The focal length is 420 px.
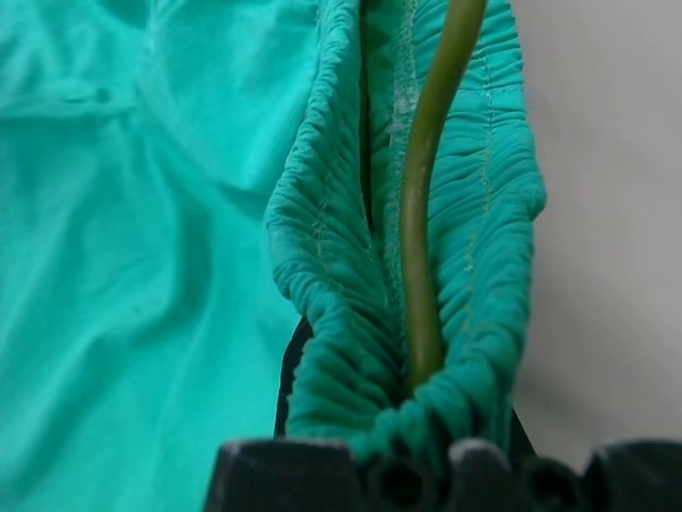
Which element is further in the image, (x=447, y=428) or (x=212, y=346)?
(x=212, y=346)

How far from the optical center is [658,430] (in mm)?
177

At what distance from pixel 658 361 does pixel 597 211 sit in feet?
0.237

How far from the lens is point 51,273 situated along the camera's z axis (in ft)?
0.697

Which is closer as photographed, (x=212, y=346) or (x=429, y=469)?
(x=429, y=469)

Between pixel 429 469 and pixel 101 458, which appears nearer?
pixel 429 469

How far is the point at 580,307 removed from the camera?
0.192 meters

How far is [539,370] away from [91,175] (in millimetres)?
246

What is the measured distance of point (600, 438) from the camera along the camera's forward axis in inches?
6.99

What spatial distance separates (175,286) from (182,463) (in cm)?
8.3

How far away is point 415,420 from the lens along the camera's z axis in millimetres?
83

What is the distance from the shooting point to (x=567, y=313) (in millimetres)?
192

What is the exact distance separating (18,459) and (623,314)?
0.295 meters

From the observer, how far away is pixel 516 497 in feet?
0.178

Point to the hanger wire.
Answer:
[423, 214]

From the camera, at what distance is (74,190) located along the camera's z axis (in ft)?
0.732

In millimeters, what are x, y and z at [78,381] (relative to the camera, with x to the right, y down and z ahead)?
(-129, 63, 205)

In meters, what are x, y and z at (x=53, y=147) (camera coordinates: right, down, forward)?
(-0.157, -0.059, 0.227)
